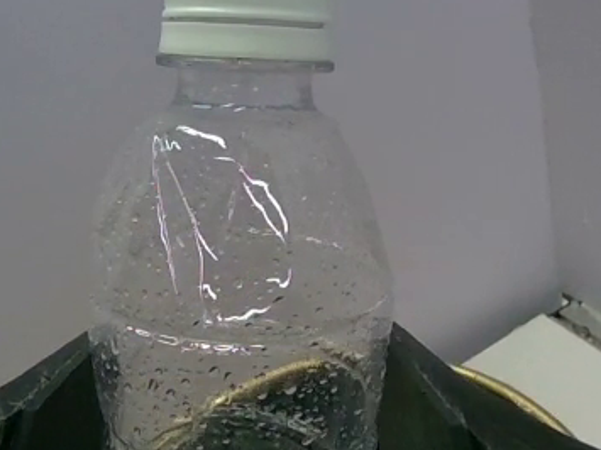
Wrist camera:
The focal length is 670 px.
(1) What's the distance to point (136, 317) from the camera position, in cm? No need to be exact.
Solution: 12 cm
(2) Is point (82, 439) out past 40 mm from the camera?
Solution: yep
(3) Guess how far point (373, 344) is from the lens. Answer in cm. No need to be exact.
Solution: 13 cm
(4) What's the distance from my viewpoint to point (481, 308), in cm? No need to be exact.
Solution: 67 cm
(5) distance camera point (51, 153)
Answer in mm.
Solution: 436 mm
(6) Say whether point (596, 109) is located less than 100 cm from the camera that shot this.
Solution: yep
